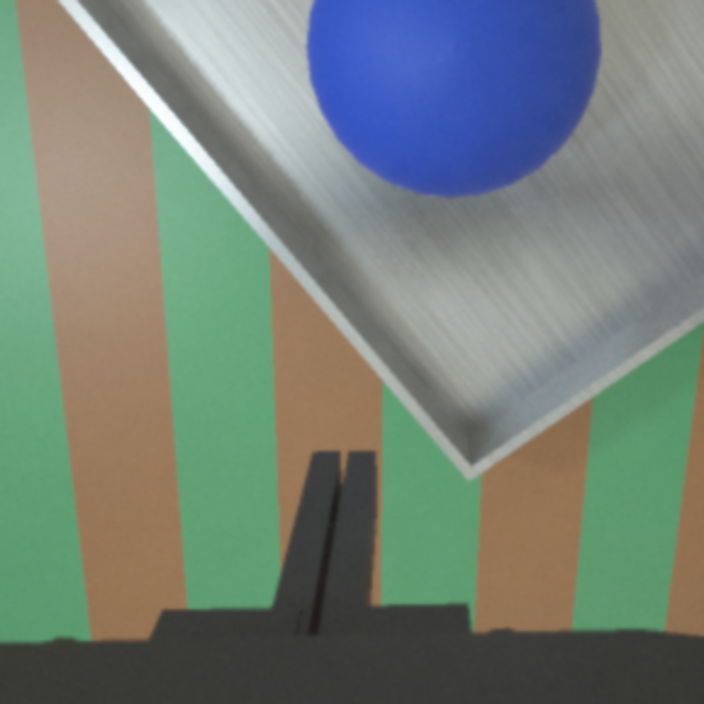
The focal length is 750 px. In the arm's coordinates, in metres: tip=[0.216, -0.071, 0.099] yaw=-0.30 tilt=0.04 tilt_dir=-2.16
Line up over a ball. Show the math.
Ball: pixel (454, 42)
Going straight down, the gripper lands at: (373, 312)
Offset right in the image ≈ 0.017 m
Offset up in the image ≈ 0.064 m
Image right, in the arm's axes = (cos(yaw), sin(yaw)) = (cos(-0.30), sin(-0.30)) = (0.955, -0.296)
Image up, in the arm's axes = (-sin(yaw), cos(yaw)) = (0.296, 0.955)
Move = offset right · image right + offset up · image up = 0.017 · (0.955, -0.296) + 0.064 · (0.296, 0.955) = (0.035, 0.056) m
New position = tip + move = (0.216, -0.071) + (0.035, 0.056) = (0.251, -0.015) m
Length of the move = √(0.035² + 0.056²) = 0.066 m
Lined up before moving (within 0.02 m)? 0.066 ≥ 0.02, so no
